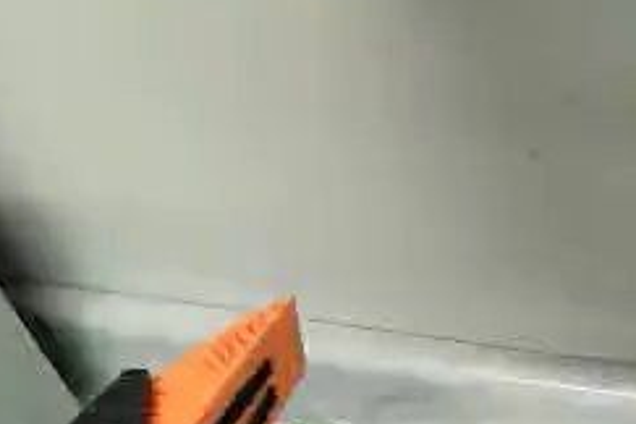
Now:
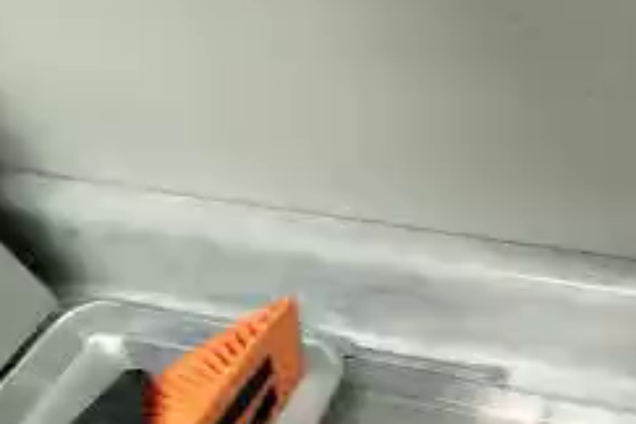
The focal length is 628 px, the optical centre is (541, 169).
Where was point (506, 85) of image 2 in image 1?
[521, 208]
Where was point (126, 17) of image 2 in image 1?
[195, 150]
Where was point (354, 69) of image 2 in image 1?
[390, 195]
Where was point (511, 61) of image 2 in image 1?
[526, 189]
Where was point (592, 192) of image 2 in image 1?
[594, 302]
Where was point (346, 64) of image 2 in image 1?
[384, 190]
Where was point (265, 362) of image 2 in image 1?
on the gripper
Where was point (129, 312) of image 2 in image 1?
out of view
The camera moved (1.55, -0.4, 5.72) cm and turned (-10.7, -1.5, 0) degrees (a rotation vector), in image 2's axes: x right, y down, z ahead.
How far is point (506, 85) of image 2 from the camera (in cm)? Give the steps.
Same point in image 1: (521, 208)
Lens distortion: small
Corrected for the turn = (521, 208) rotated by (10.7, 1.5, 0) degrees = (537, 90)
Shift in x = 537 - 506 = 31 px
Pixels from centre = 537 - 541 = -4 px
Depth = (focal length * move right - pixels from centre * move ahead) / shift = (628 * 1.55 - (-4) * 5.72) / 31 = (973.4 - (-22.88)) / 31 = 996.28 / 31 = 32.1 cm
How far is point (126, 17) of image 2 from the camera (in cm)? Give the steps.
Same point in image 1: (195, 150)
Lens distortion: small
Corrected for the turn = (195, 150) rotated by (10.7, 1.5, 0) degrees = (208, 32)
Shift in x = 208 - 126 = 82 px
Pixels from centre = 208 - 541 = -333 px
Depth = (focal length * move right - pixels from centre * move ahead) / shift = (628 * 1.55 - (-333) * 5.72) / 82 = (973.4 - (-1904.76)) / 82 = 2878.16 / 82 = 35.1 cm
